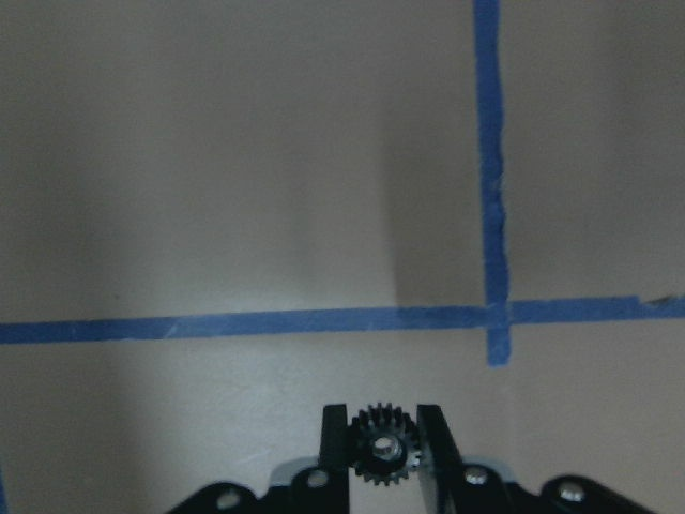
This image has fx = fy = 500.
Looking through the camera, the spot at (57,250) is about 0.221 metres away.
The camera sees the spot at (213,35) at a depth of 0.200 metres.
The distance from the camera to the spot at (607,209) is 0.193 metres.
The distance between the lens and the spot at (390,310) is 0.207 metres.
